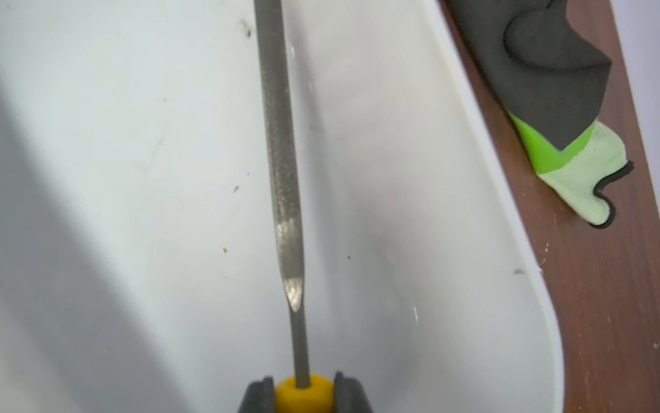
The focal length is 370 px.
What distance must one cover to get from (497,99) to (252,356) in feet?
0.690

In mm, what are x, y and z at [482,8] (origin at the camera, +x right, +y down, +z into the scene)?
(91, -112, 234)

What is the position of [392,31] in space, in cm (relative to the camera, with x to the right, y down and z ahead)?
(2.2, -6.0, 13.8)

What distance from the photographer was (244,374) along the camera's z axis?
14.8 centimetres

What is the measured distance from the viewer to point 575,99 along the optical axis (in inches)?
11.10

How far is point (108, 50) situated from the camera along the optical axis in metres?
0.123

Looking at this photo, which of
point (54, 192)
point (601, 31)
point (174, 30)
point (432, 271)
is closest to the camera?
point (54, 192)

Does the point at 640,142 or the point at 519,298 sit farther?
the point at 640,142

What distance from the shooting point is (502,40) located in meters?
0.244

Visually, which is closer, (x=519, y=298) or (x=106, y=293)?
(x=106, y=293)

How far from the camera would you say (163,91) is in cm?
13.4

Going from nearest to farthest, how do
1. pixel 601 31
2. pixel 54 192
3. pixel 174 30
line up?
pixel 54 192 → pixel 174 30 → pixel 601 31

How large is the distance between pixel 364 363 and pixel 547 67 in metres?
0.219

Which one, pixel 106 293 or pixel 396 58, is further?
pixel 396 58

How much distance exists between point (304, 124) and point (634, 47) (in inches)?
14.18

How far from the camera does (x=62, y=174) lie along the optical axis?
0.113 m

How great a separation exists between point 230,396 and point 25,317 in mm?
76

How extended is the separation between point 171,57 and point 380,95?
0.083 metres

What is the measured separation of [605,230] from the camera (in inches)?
13.55

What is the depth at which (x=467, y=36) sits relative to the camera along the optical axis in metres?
0.230

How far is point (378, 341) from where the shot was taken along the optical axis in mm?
182

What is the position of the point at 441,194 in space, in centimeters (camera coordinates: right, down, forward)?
(4.2, -0.5, 15.3)

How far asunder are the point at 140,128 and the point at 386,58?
0.314ft
